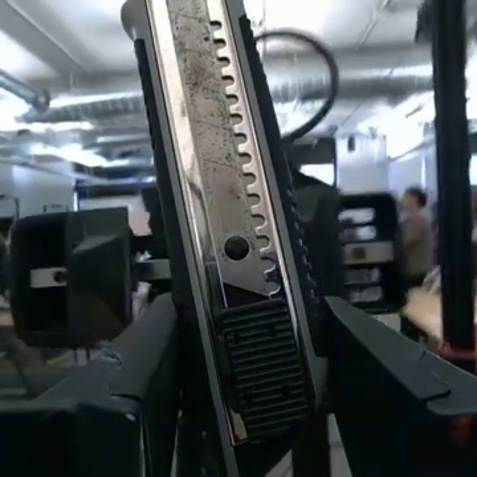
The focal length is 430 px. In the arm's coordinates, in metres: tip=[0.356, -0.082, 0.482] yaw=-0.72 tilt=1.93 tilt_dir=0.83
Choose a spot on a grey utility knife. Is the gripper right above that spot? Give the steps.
Grey utility knife: pixel (215, 199)
Where the gripper would land: (260, 317)
Offset right in the image ≈ -0.009 m
Offset up in the image ≈ -0.015 m (measured parallel to the ground, though from here the point appears above the landing spot)
Image right, in the arm's axes = (cos(yaw), sin(yaw)) = (cos(-0.72), sin(-0.72)) = (0.752, -0.659)
Image up, in the arm's axes = (-sin(yaw), cos(yaw)) = (0.659, 0.752)
Move = offset right × image right + offset up × image up = -0.009 × (0.752, -0.659) + (-0.015) × (0.659, 0.752) = (-0.017, -0.005) m
New position = tip + move = (0.356, -0.082) + (-0.017, -0.005) = (0.339, -0.087) m
Length of the move = √((-0.017)² + (-0.005)²) = 0.018 m
Lined up (within 0.02 m)? 0.018 < 0.02, so yes
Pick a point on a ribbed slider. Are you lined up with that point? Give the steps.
Ribbed slider: pixel (256, 365)
Where the gripper would land: (260, 317)
Offset right in the image ≈ -0.003 m
Offset up in the image ≈ -0.018 m
Image right, in the arm's axes = (cos(yaw), sin(yaw)) = (cos(-0.72), sin(-0.72)) = (0.752, -0.659)
Image up, in the arm's axes = (-sin(yaw), cos(yaw)) = (0.659, 0.752)
Move = offset right × image right + offset up × image up = -0.003 × (0.752, -0.659) + (-0.018) × (0.659, 0.752) = (-0.014, -0.012) m
New position = tip + move = (0.356, -0.082) + (-0.014, -0.012) = (0.342, -0.094) m
Length of the move = √((-0.014)² + (-0.012)²) = 0.018 m
Lined up (within 0.02 m)? 0.018 < 0.02, so yes
